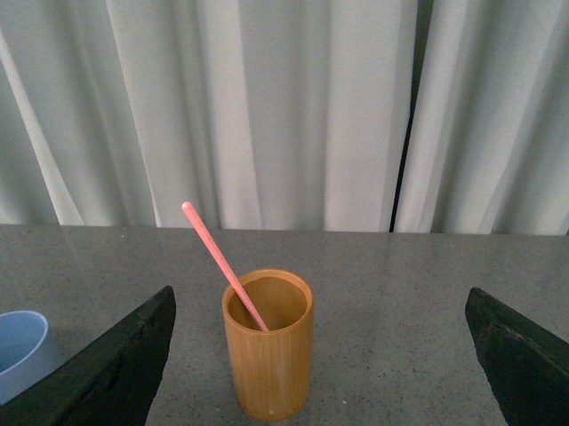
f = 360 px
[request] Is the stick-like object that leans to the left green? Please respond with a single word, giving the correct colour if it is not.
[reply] Pink
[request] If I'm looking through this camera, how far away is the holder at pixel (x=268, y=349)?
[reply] 28.7 centimetres
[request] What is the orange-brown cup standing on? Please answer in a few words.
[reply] A dark grey surface
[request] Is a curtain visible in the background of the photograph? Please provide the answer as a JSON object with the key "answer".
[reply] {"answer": "yes"}
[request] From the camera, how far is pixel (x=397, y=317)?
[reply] 46.0 centimetres
